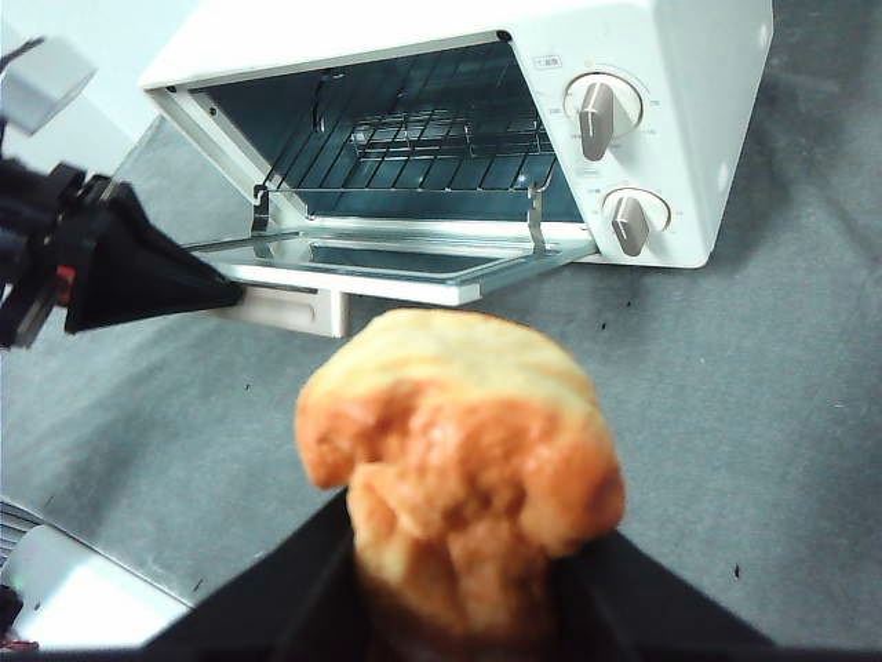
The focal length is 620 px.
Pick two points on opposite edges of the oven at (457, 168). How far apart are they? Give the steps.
Real span ~ 37.3 cm
Endpoints: (219, 168), (736, 168)
Span in pixels = 736 - 219 = 517 px
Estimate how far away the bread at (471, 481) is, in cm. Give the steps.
Real span ~ 3.7 cm
Endpoints: (353, 527), (609, 429)
Span in pixels = sqrt((609 - 353)**2 + (527 - 429)**2) = 274 px
Depth = focal length * real span / span in pixels = 620 * 3.7 / 274 = 8.4 cm
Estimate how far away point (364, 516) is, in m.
0.084
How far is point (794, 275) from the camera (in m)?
0.367
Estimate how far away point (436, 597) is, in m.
0.079
